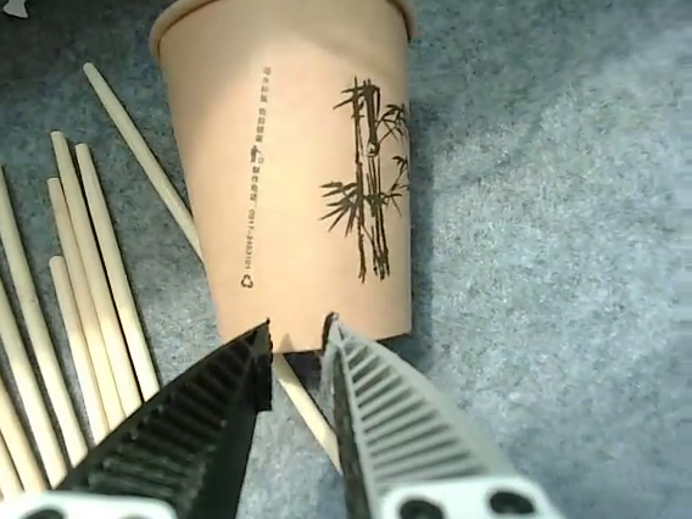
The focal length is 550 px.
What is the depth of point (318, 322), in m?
0.14
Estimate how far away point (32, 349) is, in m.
0.19
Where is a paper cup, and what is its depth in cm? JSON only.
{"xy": [289, 171], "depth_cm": 13.7}
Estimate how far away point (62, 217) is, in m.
0.19
